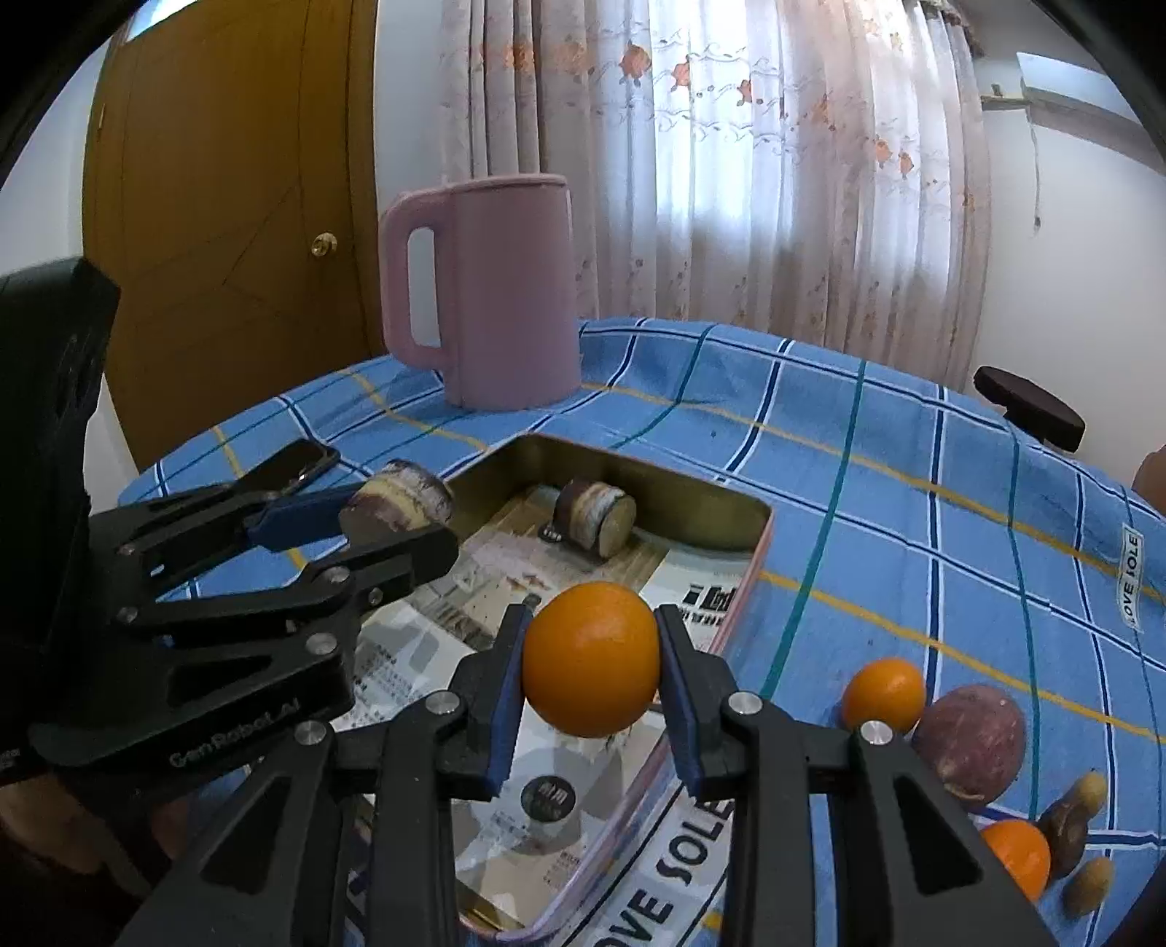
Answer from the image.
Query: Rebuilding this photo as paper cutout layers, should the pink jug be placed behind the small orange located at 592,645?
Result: yes
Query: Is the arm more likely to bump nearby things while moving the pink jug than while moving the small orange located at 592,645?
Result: yes
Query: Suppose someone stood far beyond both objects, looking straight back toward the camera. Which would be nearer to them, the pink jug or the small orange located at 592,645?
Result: the pink jug
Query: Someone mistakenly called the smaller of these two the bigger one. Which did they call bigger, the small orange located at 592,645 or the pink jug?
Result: the small orange
